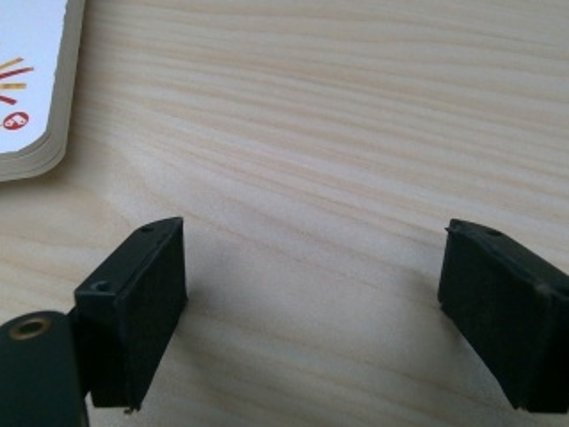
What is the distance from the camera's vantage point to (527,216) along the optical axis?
0.12m

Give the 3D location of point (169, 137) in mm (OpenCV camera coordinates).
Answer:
(-40, -26, 132)

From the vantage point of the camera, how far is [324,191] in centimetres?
12.2

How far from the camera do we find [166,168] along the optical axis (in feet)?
0.41

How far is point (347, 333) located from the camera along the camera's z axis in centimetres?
10.0

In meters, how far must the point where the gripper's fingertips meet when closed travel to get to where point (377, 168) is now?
0.04

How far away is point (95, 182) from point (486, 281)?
0.370ft

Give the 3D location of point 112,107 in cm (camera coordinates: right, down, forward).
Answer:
(-6.3, -3.9, 14.0)

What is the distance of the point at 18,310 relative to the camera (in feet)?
0.33

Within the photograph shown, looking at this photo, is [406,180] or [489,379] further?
[406,180]

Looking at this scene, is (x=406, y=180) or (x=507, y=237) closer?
(x=507, y=237)

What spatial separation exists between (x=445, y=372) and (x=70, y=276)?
0.10 metres

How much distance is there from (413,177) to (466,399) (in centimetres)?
6.5

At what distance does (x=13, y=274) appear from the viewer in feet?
0.35

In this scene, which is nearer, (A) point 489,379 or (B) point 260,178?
(A) point 489,379

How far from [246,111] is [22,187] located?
7.8 cm

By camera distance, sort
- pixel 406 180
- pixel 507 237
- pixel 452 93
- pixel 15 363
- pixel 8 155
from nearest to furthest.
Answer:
pixel 15 363 < pixel 507 237 < pixel 8 155 < pixel 406 180 < pixel 452 93

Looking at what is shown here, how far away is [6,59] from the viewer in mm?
118

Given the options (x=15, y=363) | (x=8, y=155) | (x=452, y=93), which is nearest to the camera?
(x=15, y=363)

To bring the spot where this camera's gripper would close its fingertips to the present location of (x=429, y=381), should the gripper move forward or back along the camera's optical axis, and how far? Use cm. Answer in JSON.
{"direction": "back", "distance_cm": 1.9}

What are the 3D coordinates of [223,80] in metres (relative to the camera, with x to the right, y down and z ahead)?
(-0.023, -0.051, 0.147)

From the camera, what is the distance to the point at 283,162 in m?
0.13

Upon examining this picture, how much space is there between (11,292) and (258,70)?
11.1 centimetres

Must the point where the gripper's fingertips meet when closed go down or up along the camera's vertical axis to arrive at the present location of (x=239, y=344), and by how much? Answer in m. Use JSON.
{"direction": "down", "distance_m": 0.027}

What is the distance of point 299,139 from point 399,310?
64 millimetres

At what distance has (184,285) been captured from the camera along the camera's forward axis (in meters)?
0.10

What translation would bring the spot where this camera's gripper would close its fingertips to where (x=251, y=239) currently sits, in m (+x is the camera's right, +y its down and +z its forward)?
(-0.016, 0.001, 0.000)
